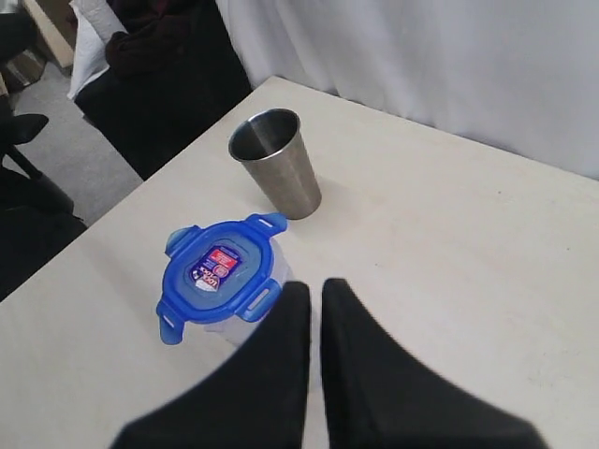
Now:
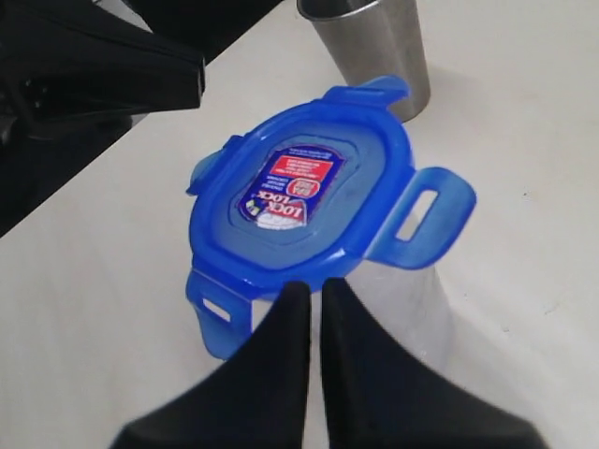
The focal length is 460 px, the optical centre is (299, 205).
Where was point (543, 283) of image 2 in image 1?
[383, 318]
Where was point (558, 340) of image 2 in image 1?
hidden
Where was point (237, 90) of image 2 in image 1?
[182, 191]
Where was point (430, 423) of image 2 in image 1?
on the gripper
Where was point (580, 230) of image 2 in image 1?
[404, 284]
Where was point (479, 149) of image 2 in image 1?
[349, 234]
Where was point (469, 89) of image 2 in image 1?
[344, 194]
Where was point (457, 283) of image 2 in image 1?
hidden
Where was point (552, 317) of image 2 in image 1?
hidden
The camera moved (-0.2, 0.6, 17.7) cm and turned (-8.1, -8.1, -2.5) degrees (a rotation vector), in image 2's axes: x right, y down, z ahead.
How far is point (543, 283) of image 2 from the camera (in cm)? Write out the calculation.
Same point in image 1: (383, 318)
Lens distortion: small
Without the rotation = (383, 318) rotated by (8.1, 8.1, 2.5) degrees = (446, 259)
Shift in x = 446 - 543 = -97 px
Pixels from centre = 446 - 299 = 147 px
Depth = (focal length * move right - pixels from centre * move ahead) / shift = (460 * (-0.2) - 147 * 17.7) / (-97) = (-92 - 2601.9) / (-97) = -2693.9 / (-97) = 27.8 cm
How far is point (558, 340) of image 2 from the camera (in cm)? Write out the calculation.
Same point in image 1: hidden, so can't triangulate
Depth: about 26.2 cm
